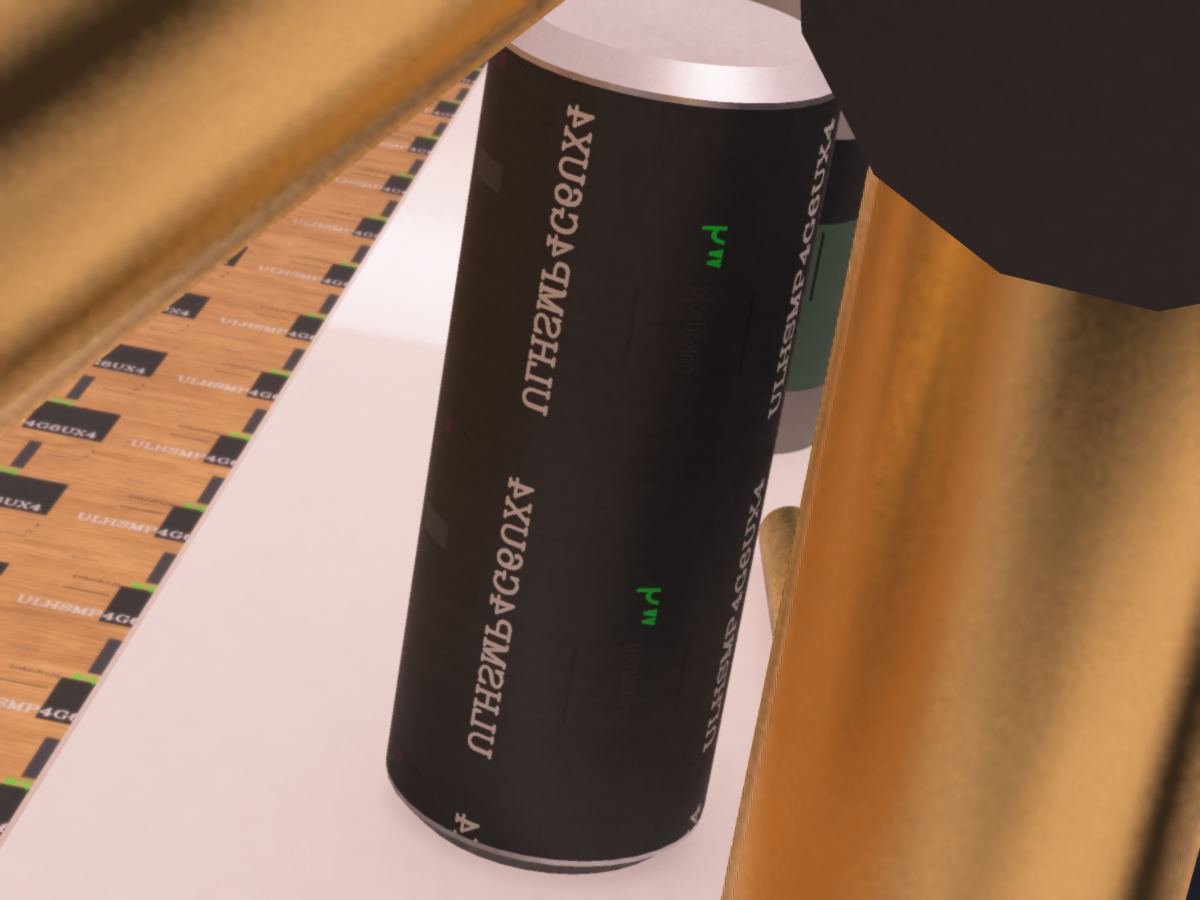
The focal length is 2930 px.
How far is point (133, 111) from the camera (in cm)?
18.9
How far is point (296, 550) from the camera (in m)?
0.56
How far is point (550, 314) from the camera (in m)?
0.43
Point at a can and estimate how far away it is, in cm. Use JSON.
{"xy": [607, 425], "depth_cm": 43.1}
